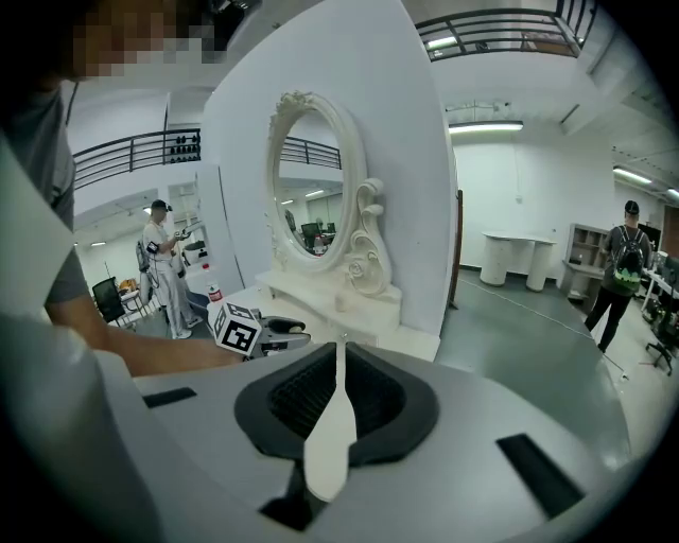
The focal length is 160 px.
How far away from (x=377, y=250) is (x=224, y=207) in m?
1.827

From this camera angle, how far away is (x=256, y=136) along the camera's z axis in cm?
70.9

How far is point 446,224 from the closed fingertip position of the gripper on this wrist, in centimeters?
36.0

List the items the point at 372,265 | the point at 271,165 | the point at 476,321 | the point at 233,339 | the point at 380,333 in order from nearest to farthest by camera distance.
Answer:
the point at 233,339, the point at 380,333, the point at 372,265, the point at 271,165, the point at 476,321

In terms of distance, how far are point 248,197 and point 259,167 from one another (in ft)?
0.937

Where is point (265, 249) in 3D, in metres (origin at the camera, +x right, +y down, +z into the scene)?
(-0.498, -0.128, 1.011)

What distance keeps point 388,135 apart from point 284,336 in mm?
528

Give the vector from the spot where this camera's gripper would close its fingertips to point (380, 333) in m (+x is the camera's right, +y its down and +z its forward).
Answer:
(0.104, 0.104, 0.262)

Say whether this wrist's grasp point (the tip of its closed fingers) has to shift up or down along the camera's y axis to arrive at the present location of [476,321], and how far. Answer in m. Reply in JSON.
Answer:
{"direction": "down", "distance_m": 0.485}

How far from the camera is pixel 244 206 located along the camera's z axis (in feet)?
3.499

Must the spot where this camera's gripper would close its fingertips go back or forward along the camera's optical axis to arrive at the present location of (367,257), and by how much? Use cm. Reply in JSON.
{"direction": "forward", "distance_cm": 33.3}

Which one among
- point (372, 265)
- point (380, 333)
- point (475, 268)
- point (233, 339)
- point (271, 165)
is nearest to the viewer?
point (233, 339)

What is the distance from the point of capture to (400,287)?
1.447 feet

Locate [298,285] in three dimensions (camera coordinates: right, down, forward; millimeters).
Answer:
(-172, 70, 649)

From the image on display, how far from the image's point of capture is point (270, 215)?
720 mm

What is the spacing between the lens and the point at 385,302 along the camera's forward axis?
0.449 metres

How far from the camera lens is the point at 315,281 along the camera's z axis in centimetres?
63.8

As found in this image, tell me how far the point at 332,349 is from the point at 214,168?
6.977 feet

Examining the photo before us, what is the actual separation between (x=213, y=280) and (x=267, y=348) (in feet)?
2.051

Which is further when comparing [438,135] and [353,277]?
[353,277]

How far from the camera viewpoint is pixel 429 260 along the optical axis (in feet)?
1.216

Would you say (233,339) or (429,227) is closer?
(233,339)

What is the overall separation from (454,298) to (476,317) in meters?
0.403

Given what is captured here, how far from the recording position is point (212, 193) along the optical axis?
1342mm

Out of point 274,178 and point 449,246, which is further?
point 274,178

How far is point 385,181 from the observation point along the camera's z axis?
36.8 cm

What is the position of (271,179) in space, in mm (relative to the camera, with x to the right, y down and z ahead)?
(-317, -408, 647)
